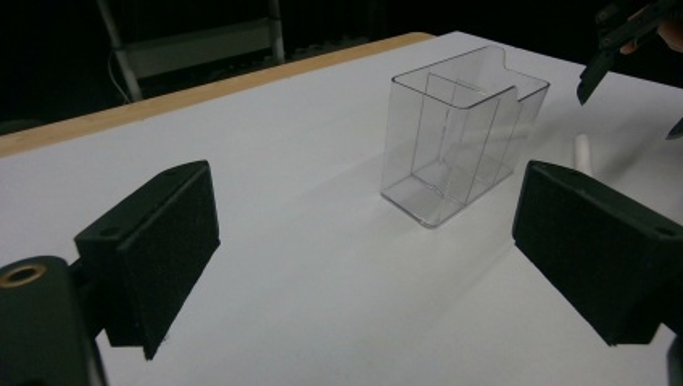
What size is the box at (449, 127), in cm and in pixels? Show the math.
Real size: about 16.1 cm
Endpoints: (395, 203), (503, 53)
Size in pixels = sqrt((503 - 395)^2 + (203 - 53)^2) = 185 px
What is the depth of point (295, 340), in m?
0.201
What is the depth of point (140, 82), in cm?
166.8
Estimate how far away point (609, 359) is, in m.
0.193
